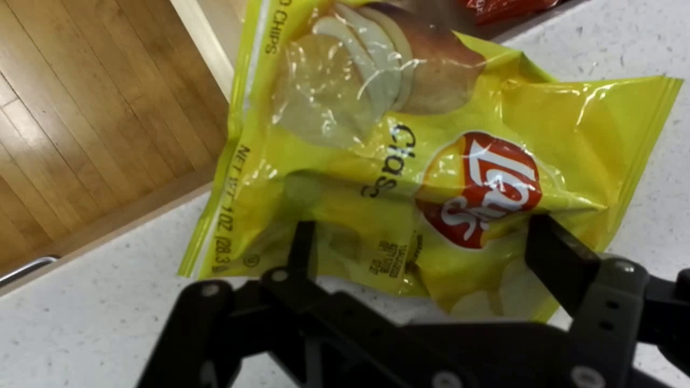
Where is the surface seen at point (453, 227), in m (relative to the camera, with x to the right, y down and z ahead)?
(0.041, 0.013, 0.152)

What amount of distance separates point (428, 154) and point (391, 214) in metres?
0.027

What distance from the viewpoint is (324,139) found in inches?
5.13

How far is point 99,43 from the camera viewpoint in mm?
1018

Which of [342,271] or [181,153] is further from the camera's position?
[181,153]

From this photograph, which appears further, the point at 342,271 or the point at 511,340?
the point at 342,271

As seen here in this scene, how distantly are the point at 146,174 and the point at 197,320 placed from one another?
116.2 cm

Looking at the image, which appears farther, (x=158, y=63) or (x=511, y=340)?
(x=158, y=63)

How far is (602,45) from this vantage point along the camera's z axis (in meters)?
0.159

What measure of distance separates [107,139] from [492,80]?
119.0 centimetres

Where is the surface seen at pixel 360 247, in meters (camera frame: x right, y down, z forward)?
(0.005, 0.021, 0.155)

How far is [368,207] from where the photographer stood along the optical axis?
0.146 meters

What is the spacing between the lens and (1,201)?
3.736 feet

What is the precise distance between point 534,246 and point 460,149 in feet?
0.165

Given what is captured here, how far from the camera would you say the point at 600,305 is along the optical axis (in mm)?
94

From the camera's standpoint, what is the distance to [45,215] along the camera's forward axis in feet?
3.778

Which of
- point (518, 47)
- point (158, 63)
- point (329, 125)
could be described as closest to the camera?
point (329, 125)

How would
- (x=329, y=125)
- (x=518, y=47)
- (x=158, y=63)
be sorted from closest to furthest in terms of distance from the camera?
(x=329, y=125) → (x=518, y=47) → (x=158, y=63)

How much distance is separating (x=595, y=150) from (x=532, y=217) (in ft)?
0.109

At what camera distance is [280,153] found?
5.19 inches

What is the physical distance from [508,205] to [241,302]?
0.093 m

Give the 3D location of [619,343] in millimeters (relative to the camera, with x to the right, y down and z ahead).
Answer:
(55, 31, 81)

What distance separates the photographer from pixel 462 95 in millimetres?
141
